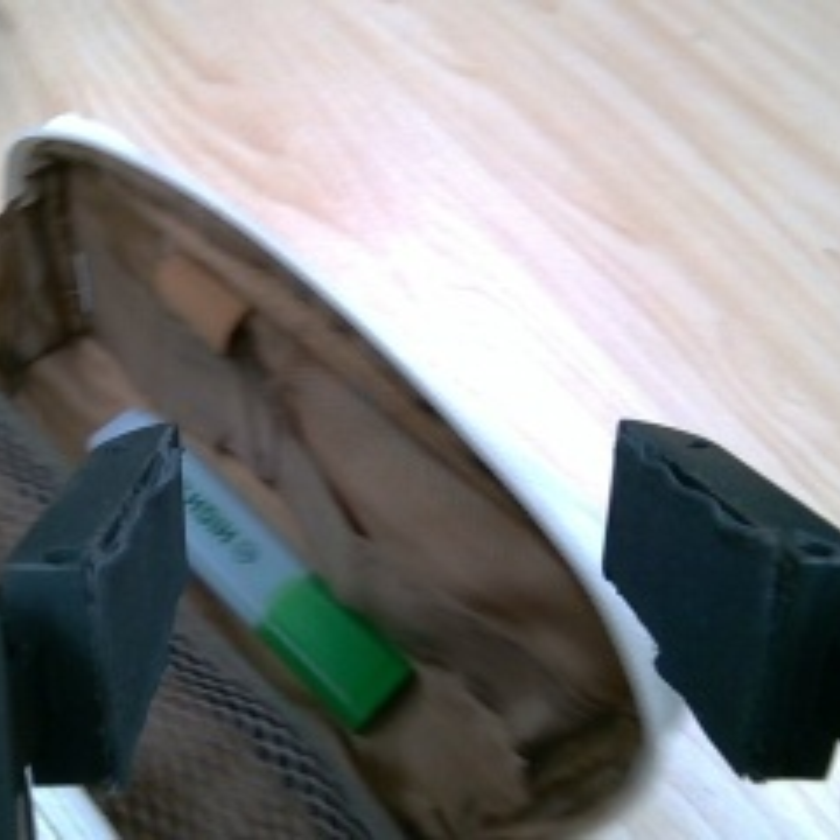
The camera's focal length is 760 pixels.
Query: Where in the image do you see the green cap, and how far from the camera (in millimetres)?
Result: (x=292, y=607), 216 millimeters
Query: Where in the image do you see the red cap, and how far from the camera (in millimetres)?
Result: I can't find the red cap in this picture.
